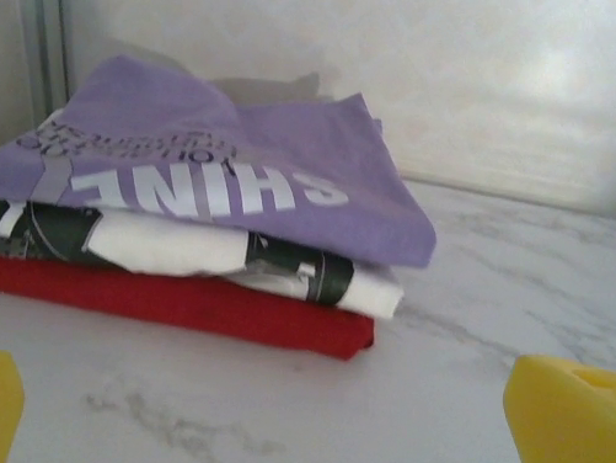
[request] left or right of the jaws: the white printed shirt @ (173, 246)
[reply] left
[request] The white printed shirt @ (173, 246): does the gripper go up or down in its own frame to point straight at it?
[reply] down
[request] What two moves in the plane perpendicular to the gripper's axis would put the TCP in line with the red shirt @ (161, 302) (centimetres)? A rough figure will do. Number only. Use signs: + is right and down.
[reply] -6, 10
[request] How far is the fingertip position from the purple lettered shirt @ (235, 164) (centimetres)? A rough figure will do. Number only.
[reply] 18
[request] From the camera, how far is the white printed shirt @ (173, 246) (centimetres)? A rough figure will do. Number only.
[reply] 25
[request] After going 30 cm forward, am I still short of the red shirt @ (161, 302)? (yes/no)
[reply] no
